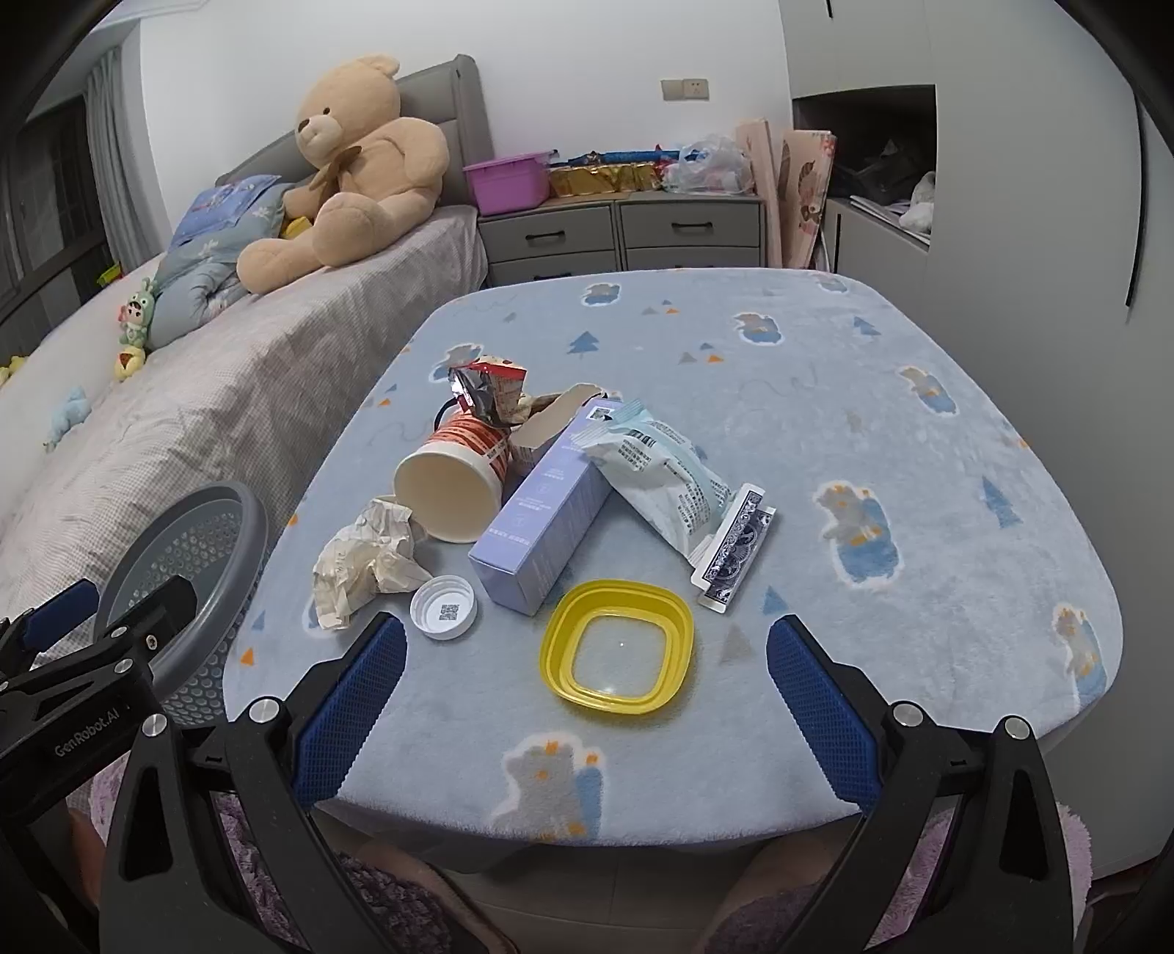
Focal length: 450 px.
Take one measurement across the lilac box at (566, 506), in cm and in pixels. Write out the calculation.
Physical size ≈ 4.9 cm
Endpoints: (524, 481), (591, 522)
Size in the image = √((591 − 524)² + (522 − 481)²) = 79 px
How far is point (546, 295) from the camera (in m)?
0.60
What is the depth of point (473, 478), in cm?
25.7
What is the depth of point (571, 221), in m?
1.26
